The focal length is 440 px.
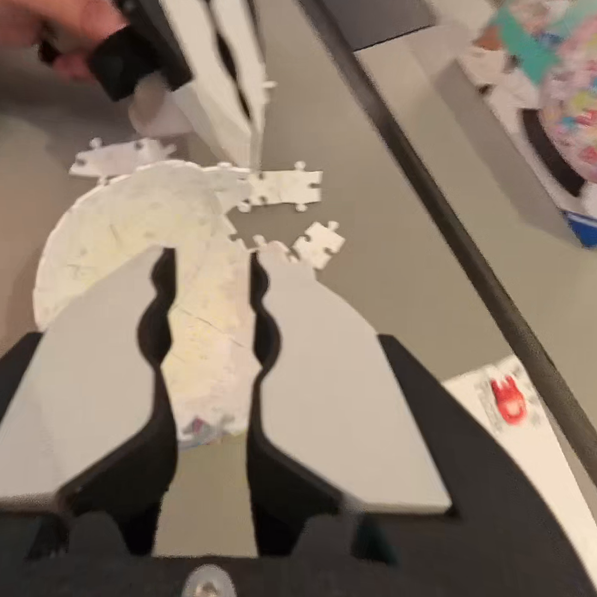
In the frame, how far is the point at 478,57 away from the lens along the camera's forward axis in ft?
1.279

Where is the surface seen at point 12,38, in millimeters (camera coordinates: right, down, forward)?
(-159, -145, 215)

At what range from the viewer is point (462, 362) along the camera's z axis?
0.333 m

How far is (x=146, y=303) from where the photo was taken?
9.5 centimetres

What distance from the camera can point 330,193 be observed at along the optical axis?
0.330 m

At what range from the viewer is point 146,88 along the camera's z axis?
20.5 centimetres

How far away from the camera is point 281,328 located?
96 millimetres

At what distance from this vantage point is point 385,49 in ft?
1.255

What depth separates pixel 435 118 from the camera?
0.381 metres

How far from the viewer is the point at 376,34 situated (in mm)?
383
